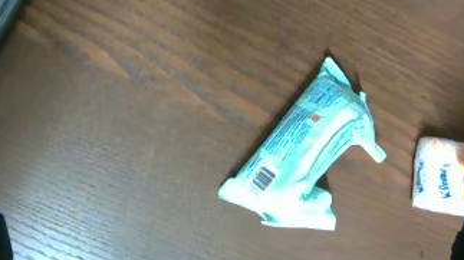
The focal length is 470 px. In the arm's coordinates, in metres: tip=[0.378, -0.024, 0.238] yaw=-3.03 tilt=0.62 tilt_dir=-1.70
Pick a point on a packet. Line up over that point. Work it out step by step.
Packet: at (326, 124)
Going straight down, the gripper lands at: (169, 170)
Offset right in the picture ≈ 0.102 m
Offset up in the picture ≈ 0.033 m
Picture right, in the arm's axes = (cos(yaw), sin(yaw)) = (cos(-3.03), sin(-3.03)) = (-0.994, -0.111)
Picture up, in the arm's axes = (-sin(yaw), cos(yaw)) = (0.111, -0.994)
Move = offset right × picture right + offset up × picture up = 0.102 × (-0.994, -0.111) + 0.033 × (0.111, -0.994) = (-0.098, -0.044) m
Target = tip + move = (0.378, -0.024) + (-0.098, -0.044) = (0.280, -0.068) m
Distance to move = √((-0.098)² + (-0.044)²) = 0.107 m
Lined up to begin with (within 0.02 m)? 0.107 ≥ 0.02, so no
